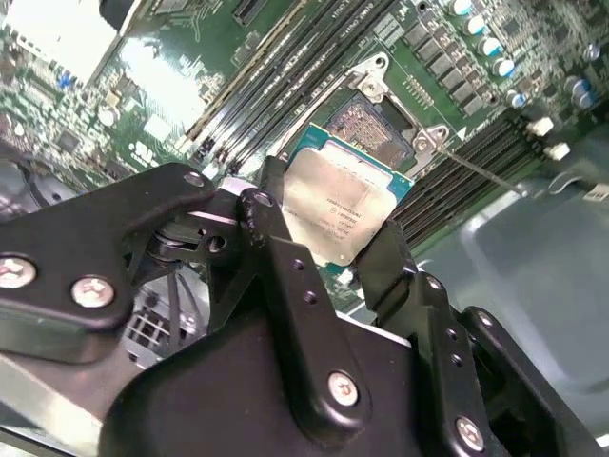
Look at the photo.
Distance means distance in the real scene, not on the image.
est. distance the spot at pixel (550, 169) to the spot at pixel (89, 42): 10.8 inches
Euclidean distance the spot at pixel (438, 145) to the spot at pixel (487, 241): 2.7 inches
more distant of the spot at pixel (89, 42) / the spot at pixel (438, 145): the spot at pixel (438, 145)
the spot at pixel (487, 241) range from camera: 9.3 inches
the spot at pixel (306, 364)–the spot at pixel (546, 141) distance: 8.3 inches
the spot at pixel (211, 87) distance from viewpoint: 8.4 inches
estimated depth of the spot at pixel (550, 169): 9.1 inches
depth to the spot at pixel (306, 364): 2.5 inches
